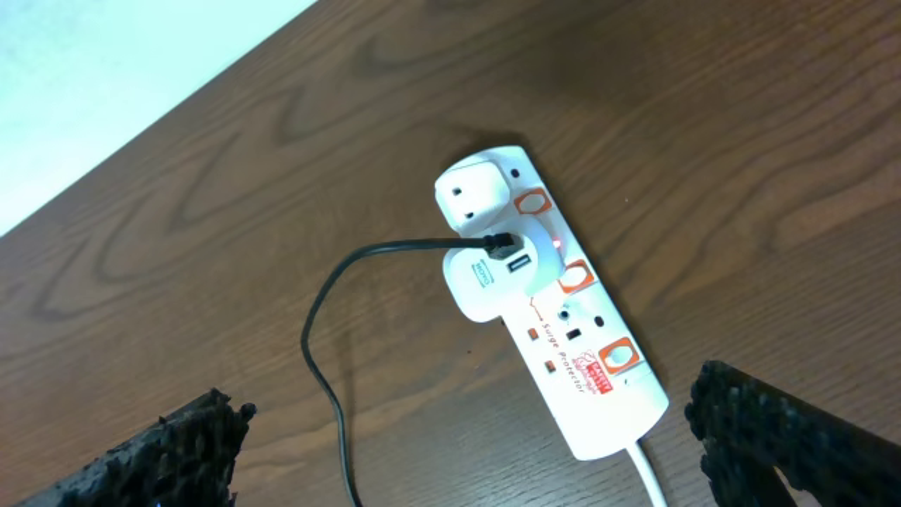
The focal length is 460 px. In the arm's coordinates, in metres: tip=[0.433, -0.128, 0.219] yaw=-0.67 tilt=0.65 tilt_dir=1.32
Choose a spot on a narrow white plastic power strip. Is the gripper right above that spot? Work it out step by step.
Narrow white plastic power strip: pixel (537, 288)
Spot straight below the gripper: (544, 357)
Offset right in the picture ~ 0.000 m
Offset up in the picture ~ 0.041 m
Picture right, in the arm's axes = (cos(yaw), sin(yaw)) = (cos(-0.67), sin(-0.67)) = (0.784, -0.621)
Picture up, in the arm's axes = (-sin(yaw), cos(yaw)) = (0.621, 0.784)
Move = offset right * picture right + offset up * picture up = 0.000 * (0.784, -0.621) + 0.041 * (0.621, 0.784) = (0.025, 0.032) m
Goal = tip + move = (0.433, -0.128) + (0.025, 0.032) = (0.458, -0.096) m
Distance to move = sqrt(0.025**2 + 0.032**2) = 0.041 m
Lined up (within 0.02 m)? 0.041 >= 0.02, so no
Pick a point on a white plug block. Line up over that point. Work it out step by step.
White plug block: pixel (470, 188)
Spot straight below the gripper: (544, 357)
Offset right in the picture ~ -0.044 m
Offset up in the picture ~ 0.110 m
Picture right, in the arm's axes = (cos(yaw), sin(yaw)) = (cos(-0.67), sin(-0.67)) = (0.784, -0.621)
Picture up, in the arm's axes = (-sin(yaw), cos(yaw)) = (0.621, 0.784)
Move = offset right * picture right + offset up * picture up = -0.044 * (0.784, -0.621) + 0.110 * (0.621, 0.784) = (0.034, 0.114) m
Goal = tip + move = (0.433, -0.128) + (0.034, 0.114) = (0.467, -0.014) m
Distance to move = sqrt(0.034**2 + 0.114**2) = 0.119 m
Lined up before moving (within 0.02 m)? 0.119 >= 0.02, so no
